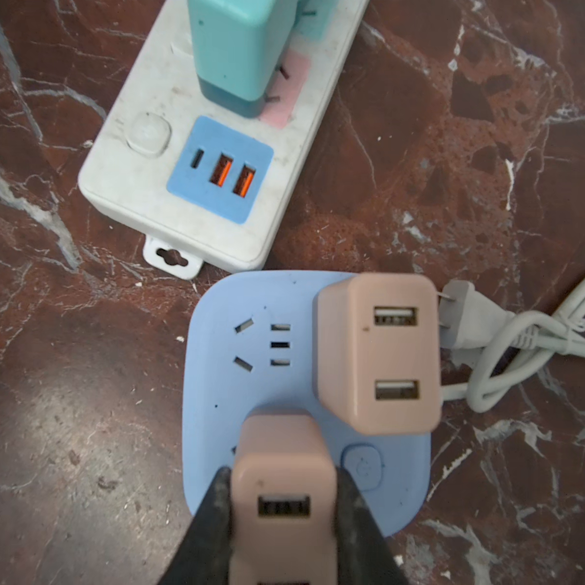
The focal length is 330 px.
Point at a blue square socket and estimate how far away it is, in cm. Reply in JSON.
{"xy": [224, 163], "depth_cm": 13.8}
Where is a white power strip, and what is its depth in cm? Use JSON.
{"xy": [159, 106], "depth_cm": 13.3}
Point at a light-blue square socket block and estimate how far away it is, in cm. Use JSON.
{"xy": [253, 313], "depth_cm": 12.9}
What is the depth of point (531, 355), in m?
0.166
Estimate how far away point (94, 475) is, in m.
0.145
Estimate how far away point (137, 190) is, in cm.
12.9
